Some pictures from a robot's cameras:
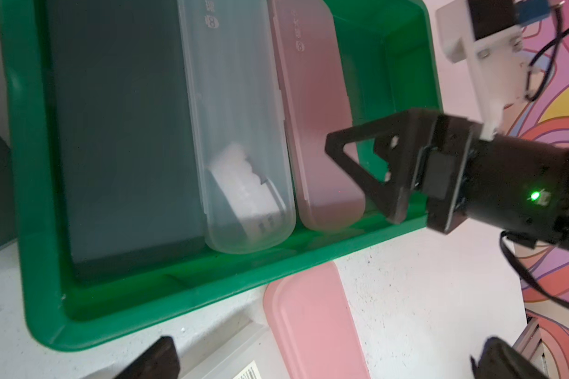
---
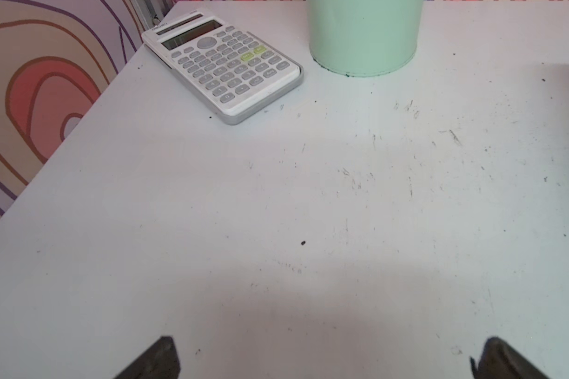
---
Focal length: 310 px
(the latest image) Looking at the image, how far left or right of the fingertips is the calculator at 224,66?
left: 90 mm
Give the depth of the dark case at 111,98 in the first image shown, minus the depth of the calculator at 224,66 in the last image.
-98 mm
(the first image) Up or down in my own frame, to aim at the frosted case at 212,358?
down
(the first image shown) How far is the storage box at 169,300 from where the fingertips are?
99 mm
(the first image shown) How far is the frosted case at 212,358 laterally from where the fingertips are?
left: 80 mm
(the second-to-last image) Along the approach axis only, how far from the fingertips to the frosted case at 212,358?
80 mm
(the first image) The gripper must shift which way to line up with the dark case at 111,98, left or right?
left
